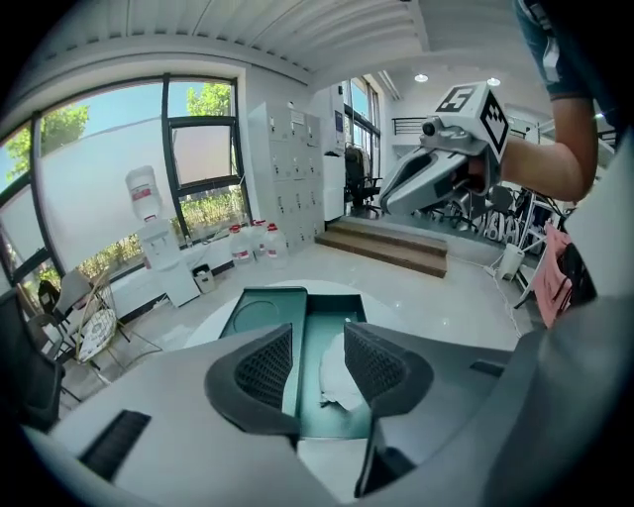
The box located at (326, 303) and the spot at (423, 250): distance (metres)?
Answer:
As the crow flies, the box located at (326, 303) to the spot at (423, 250) is 2.07 meters.
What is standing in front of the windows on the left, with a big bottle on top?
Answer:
A water dispenser
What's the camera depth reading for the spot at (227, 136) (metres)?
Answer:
The image puts the spot at (227, 136) at a depth of 1.66 meters.
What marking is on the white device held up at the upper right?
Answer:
Black-and-white square marker patterns
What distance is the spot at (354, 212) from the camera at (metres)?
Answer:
The distance between the lens and the spot at (354, 212) is 3.07 meters.
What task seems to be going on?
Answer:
Someone seems to be using hand-held grippers to handle a green box with a white item in it.
